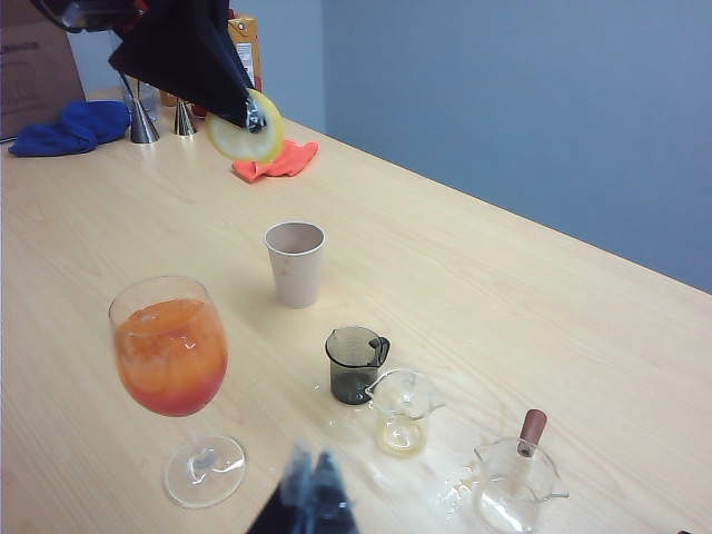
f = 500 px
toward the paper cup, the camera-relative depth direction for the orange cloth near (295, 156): closer
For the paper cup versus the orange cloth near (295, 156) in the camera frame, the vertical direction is down.
